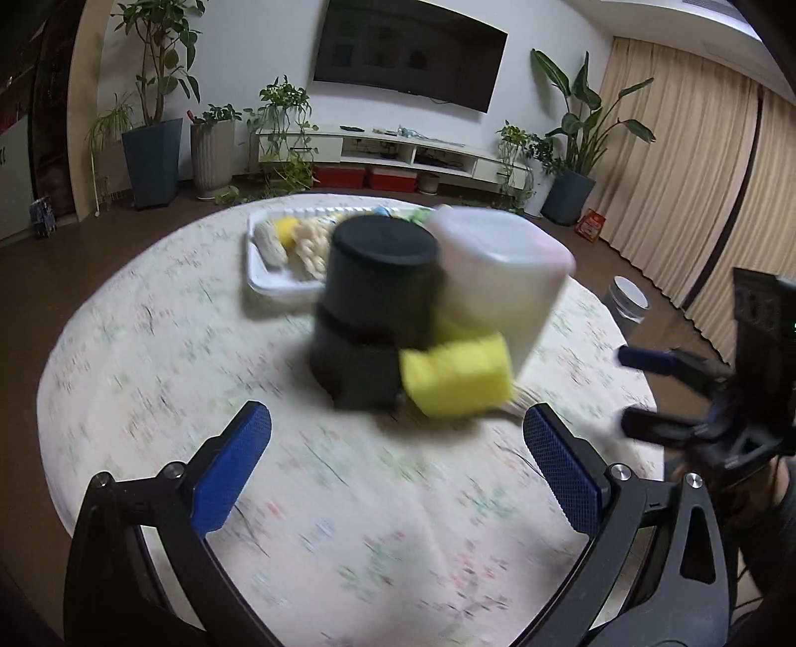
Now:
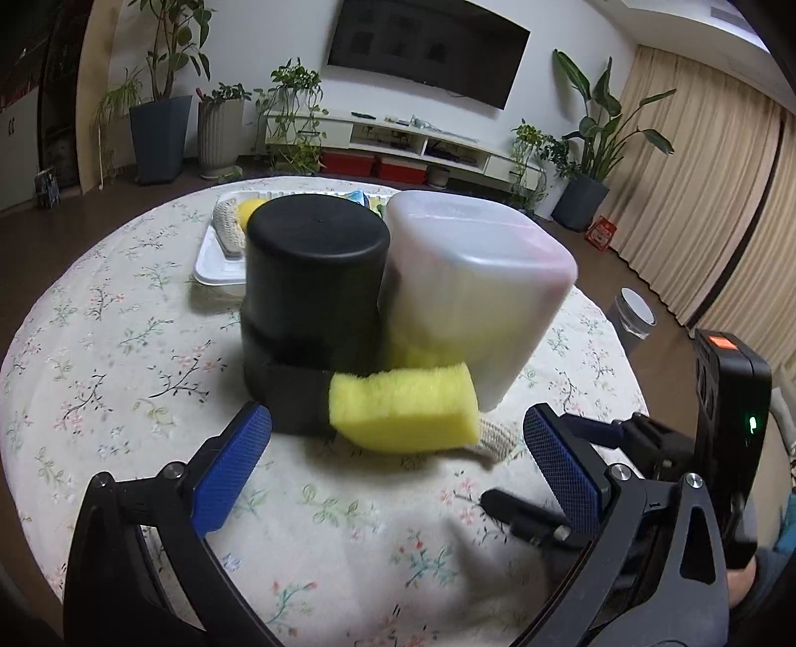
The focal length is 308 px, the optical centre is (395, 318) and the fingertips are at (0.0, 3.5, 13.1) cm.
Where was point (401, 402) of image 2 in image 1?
[460, 366]
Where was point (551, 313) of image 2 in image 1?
[555, 297]
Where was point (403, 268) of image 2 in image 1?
[448, 267]
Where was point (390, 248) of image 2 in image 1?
[438, 252]
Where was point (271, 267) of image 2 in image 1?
[355, 271]
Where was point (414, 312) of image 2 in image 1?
[458, 300]
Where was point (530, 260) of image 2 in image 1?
[539, 255]
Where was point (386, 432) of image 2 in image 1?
[446, 396]
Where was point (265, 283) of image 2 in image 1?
[348, 284]
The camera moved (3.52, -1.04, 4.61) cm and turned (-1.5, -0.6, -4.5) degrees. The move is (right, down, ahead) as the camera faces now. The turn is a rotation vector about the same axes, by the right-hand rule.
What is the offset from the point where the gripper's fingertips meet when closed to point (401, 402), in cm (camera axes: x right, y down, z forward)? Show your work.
In image 1: (460, 366)
Lens distortion: small
Without the rotation = (460, 366) rotated by (1.5, 0.6, 4.5) degrees = (459, 363)
Shift in x = 459 - 401 = 58 px
Pixels from centre = 459 - 395 = 64 px
Depth = (focal length × move right - pixels from centre × move ahead) / shift = (308 × 3.52 - 64 × 4.61) / 58 = (1084.16 - 295.04) / 58 = 789.12 / 58 = 13.6 cm
Right of the camera = (x - centre x) × depth / focal length = (401 - 395) × 13.6 / 308 = 0.3 cm
Down from the camera = (y - centre y) × depth / focal length = (402 - 318) × 13.6 / 308 = 3.7 cm
Offset = (right, down, depth) - fingertips = (0.3, 3.7, 13.6) - (0.0, 3.5, 13.1) = (0.3, 0.2, 0.5) cm
Between the fingers? yes
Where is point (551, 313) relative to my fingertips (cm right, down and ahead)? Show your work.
In image 1: (555, 297)
Lens distortion: too large to triangulate
Depth by eye ≈ 16.0 cm
Right of the camera ≈ 8.9 cm
Down from the camera ≈ -0.3 cm
Offset = (right, down, depth) - fingertips = (8.9, -0.3, 16.0) - (0.0, 3.5, 13.1) = (8.9, -3.8, 2.9) cm
Between the fingers? no
